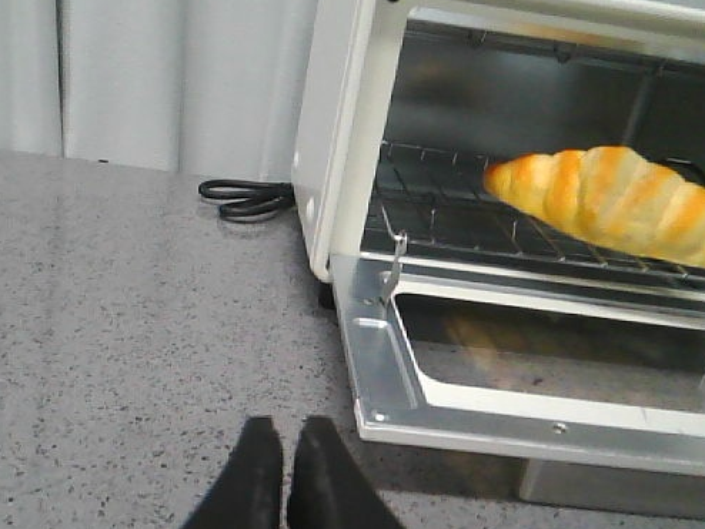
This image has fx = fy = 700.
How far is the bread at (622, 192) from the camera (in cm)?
38.5
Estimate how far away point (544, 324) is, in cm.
45.6
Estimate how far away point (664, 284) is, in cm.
44.2
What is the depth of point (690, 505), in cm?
29.4
